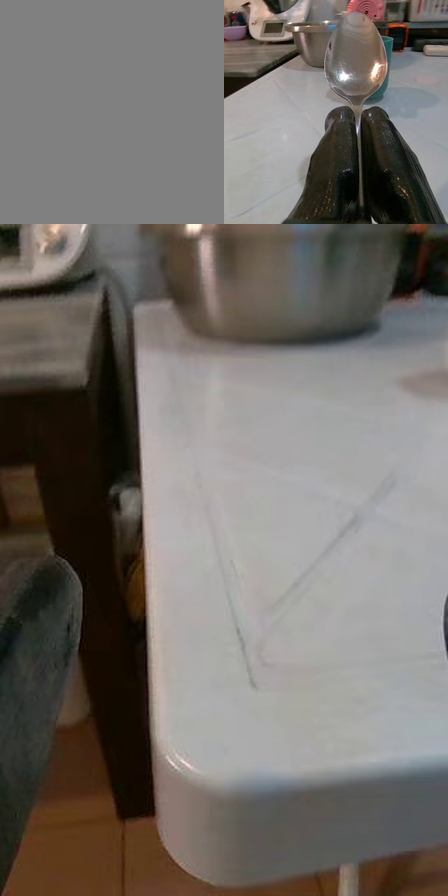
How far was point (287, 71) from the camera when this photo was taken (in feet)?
1.595

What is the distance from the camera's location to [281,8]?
0.855 meters

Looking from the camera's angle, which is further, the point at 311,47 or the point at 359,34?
the point at 311,47

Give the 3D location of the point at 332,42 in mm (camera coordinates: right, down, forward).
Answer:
(-2, -46, 125)

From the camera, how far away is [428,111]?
0.875 ft

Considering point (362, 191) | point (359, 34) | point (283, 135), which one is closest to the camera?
point (362, 191)

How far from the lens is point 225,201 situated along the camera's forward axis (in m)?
0.155

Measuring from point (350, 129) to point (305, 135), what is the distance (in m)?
0.160

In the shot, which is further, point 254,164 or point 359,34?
point 254,164

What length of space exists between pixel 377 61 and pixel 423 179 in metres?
0.083

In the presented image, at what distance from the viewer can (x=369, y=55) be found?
12.1 centimetres

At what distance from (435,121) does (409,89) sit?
11.0 centimetres

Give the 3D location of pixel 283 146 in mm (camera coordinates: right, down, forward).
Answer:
(-58, 38, 212)

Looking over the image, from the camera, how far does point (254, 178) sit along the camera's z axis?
17.4cm

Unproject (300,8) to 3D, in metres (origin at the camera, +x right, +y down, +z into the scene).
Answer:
(-0.158, -0.466, 0.846)

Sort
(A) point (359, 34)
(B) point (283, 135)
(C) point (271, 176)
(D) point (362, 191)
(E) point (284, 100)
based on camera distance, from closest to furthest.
1. (D) point (362, 191)
2. (A) point (359, 34)
3. (C) point (271, 176)
4. (B) point (283, 135)
5. (E) point (284, 100)

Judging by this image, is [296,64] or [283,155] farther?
[296,64]

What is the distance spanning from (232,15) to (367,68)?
126.4cm

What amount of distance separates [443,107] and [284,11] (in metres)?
0.841

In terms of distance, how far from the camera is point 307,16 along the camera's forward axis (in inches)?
33.86

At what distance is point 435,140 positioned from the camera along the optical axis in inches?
8.21

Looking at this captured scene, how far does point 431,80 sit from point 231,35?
103.5 centimetres

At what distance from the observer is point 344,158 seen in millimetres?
60
